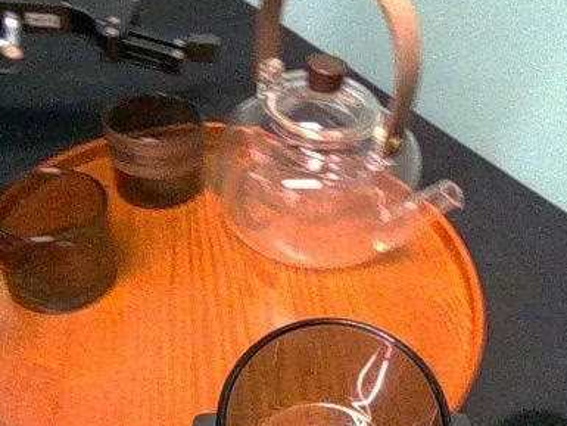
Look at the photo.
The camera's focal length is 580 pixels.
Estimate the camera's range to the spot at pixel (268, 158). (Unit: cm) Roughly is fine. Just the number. 37
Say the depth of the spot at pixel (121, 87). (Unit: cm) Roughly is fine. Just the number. 58
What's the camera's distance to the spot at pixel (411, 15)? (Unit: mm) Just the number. 304
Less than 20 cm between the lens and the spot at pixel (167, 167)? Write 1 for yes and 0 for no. 0
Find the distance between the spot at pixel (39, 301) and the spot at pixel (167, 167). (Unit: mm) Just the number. 123
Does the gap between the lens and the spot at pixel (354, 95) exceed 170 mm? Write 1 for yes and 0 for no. 1
